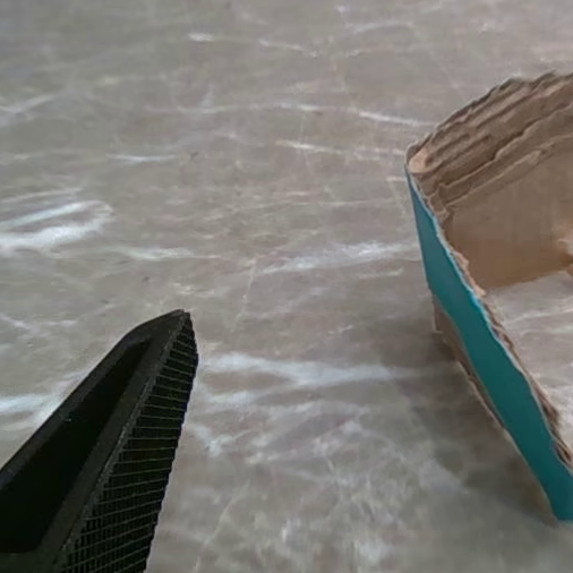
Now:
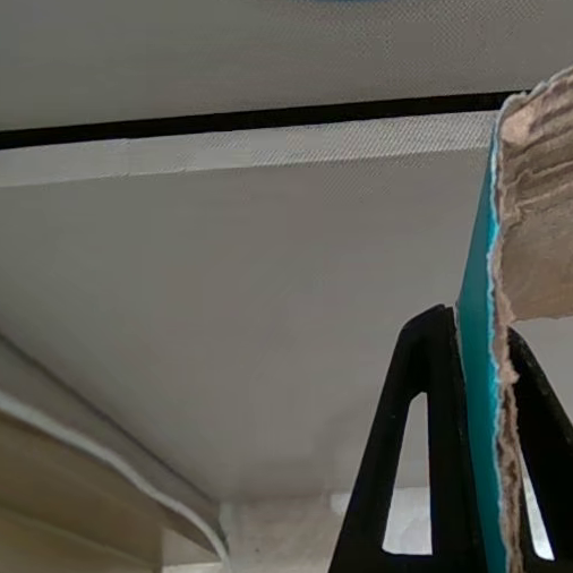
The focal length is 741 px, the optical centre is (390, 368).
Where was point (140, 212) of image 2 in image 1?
out of view
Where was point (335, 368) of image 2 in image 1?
out of view
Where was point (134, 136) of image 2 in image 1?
out of view
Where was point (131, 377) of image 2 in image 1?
out of view
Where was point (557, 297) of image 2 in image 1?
on the gripper
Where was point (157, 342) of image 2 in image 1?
out of view
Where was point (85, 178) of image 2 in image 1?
out of view
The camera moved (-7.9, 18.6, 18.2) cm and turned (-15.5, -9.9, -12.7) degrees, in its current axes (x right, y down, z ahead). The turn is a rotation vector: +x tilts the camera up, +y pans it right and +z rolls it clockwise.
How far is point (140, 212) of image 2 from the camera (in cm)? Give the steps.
Same point in image 1: out of view, so can't triangulate
Estimated depth ~ 29.4 cm
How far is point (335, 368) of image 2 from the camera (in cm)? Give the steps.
Same point in image 1: out of view, so can't triangulate
Estimated depth ~ 45.6 cm
